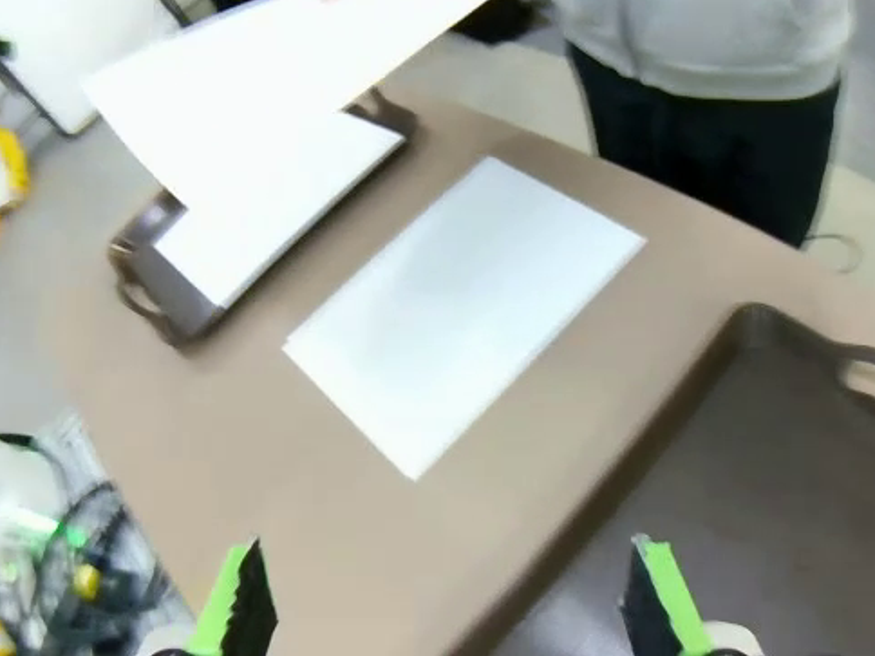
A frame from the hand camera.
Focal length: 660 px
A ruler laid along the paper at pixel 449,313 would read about 30.1cm.
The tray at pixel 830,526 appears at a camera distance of 40.0cm.
